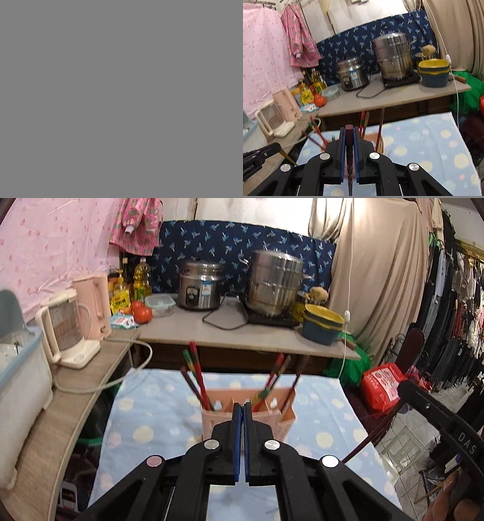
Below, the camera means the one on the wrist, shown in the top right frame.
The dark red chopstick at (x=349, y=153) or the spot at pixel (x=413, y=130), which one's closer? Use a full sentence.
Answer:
Looking at the spot at pixel (x=413, y=130) and the dark red chopstick at (x=349, y=153), the camera sits closer to the dark red chopstick at (x=349, y=153).
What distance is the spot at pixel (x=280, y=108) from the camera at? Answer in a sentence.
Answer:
The distance between the camera and the spot at pixel (x=280, y=108) comes out to 70.7 centimetres.
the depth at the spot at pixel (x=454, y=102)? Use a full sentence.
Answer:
In this image, the depth of the spot at pixel (x=454, y=102) is roughly 76.5 centimetres.
